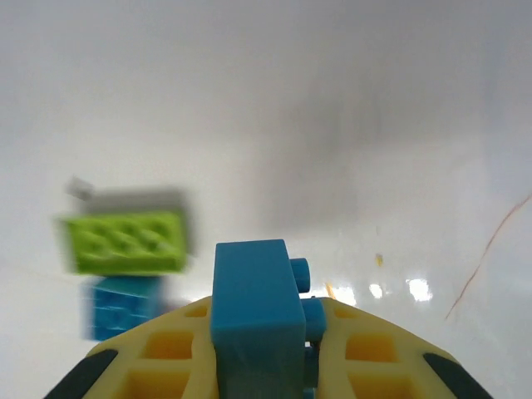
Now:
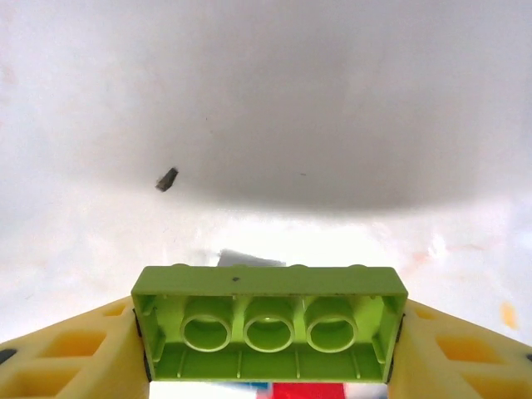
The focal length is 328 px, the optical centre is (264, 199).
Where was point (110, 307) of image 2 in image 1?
on the gripper
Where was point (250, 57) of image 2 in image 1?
[129, 106]
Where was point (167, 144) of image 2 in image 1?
[81, 163]
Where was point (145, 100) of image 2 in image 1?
[67, 134]
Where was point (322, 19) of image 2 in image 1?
[170, 82]
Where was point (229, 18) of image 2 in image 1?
[116, 83]
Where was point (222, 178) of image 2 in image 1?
[117, 186]
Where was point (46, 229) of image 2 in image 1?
out of view
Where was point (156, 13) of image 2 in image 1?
[72, 80]
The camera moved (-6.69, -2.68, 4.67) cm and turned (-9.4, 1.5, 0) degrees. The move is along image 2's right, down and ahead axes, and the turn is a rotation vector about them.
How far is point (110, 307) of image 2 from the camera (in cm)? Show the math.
In image 1: it moves with the camera, so can't triangulate
Depth ≈ 8.3 cm
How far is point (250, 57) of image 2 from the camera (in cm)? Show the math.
In image 1: (129, 106)
Lens distortion: small
Corrected for the turn = (129, 106) rotated by (9.4, -1.5, 0) degrees = (110, 43)
Shift in x = 110 − 250 = -140 px
Pixels from centre = 110 − 264 = -154 px
Depth = (focal length × move right − pixels from centre × move ahead) / shift = (328 × (-6.69) − (-154) × 4.67) / (-140) = (-2194.32 − (-719.18)) / (-140) = -1475.14 / (-140) = 10.5 cm
